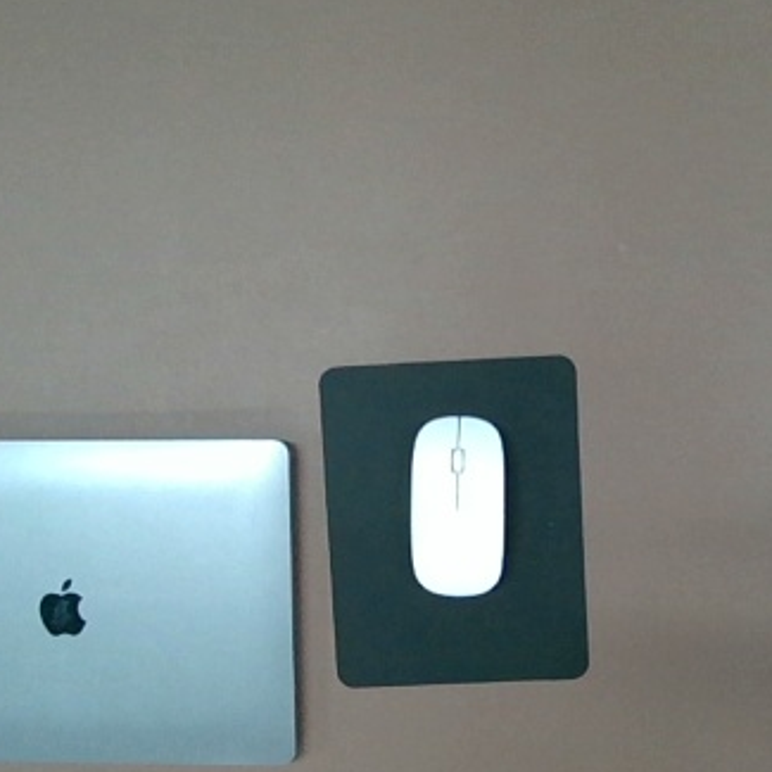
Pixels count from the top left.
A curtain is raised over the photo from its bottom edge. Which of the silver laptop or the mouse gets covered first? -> the silver laptop
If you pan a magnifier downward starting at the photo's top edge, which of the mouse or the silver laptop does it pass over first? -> the mouse
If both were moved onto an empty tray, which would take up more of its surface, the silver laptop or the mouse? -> the silver laptop
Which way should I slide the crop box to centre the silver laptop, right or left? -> left
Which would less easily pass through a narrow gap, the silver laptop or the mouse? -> the silver laptop
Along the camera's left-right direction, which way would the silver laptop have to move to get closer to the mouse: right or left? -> right
